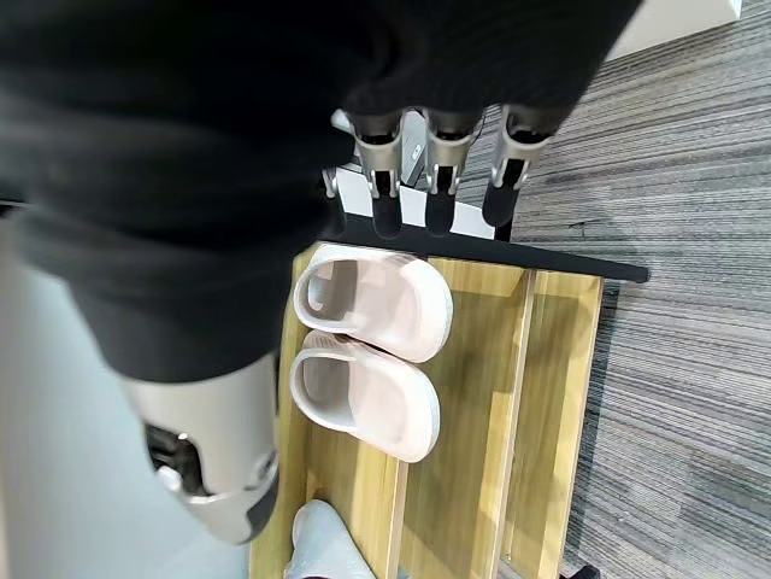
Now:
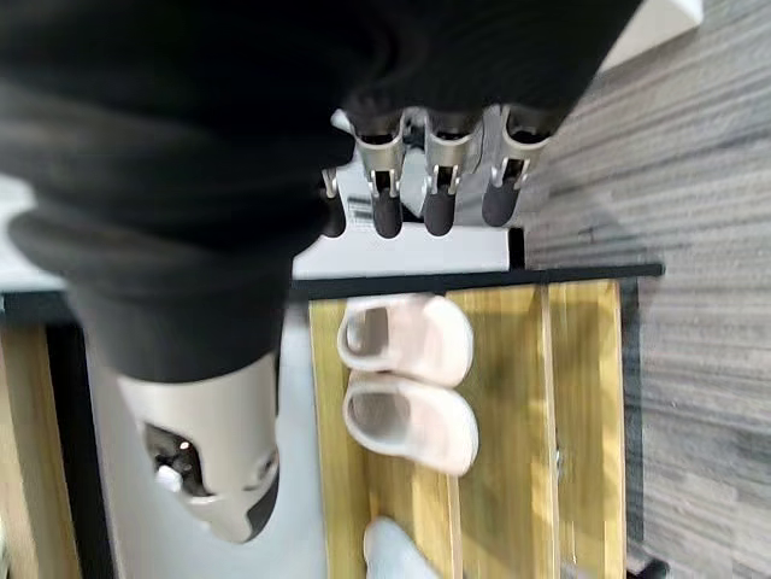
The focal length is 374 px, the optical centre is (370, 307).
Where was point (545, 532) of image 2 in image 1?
[488, 531]
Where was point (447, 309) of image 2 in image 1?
[429, 274]
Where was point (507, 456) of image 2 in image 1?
[461, 446]
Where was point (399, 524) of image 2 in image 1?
[335, 507]
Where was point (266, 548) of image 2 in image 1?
[184, 516]
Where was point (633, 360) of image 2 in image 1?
[600, 364]
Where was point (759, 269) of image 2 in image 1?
[747, 288]
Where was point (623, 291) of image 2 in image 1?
[605, 291]
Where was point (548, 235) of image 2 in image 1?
[538, 224]
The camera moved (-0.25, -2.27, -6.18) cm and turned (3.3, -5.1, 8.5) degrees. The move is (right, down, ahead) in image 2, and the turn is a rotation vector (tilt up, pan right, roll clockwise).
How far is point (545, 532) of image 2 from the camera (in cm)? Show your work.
Match in image 1: (488, 531)
Lens distortion: small
With the camera's turn undone = (488, 531) rotated by (-3.3, 5.1, -8.5) degrees = (567, 546)
Parallax in x = 567 - 545 = 22 px
Pixels from centre = 567 - 370 = 197 px
Depth = (focal length * move right - pixels from centre * move ahead) / parallax = (374 * (-0.25) - 197 * (-6.18)) / 22 = (-93.5 - (-1217.46)) / 22 = 1123.96 / 22 = 51.1 cm
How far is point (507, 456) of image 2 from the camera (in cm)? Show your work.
Match in image 1: (461, 446)
Lens distortion: small
With the camera's turn undone = (461, 446) rotated by (-3.3, 5.1, -8.5) degrees = (522, 457)
Parallax in x = 522 - 507 = 15 px
Pixels from centre = 522 - 370 = 152 px
Depth = (focal length * move right - pixels from centre * move ahead) / parallax = (374 * (-0.25) - 152 * (-6.18)) / 15 = (-93.5 - (-939.36)) / 15 = 845.86 / 15 = 56.4 cm
